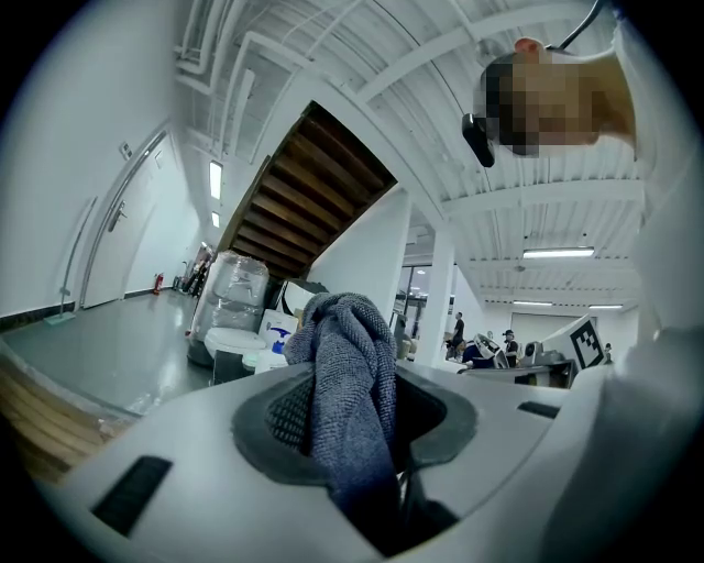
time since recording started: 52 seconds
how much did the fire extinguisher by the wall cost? can't tell from the photo
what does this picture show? it's a fisheye view of a grey-blue cloth held in a gripper, inside a big white room with a wooden staircase and a few people around.
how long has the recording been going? it's been going for 52 seconds.
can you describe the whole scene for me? the view is a wide, round-edged shot of a bright white indoor space with exposed beams and pipes on the ceiling. a bunched-up grey-blue cloth sits in the middle, with the underside of a wooden staircase behind it and a door off to the left. someone with a blurred face leans in at the top right, and more people are in the background.
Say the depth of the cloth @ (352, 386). That's 0.2 ft.
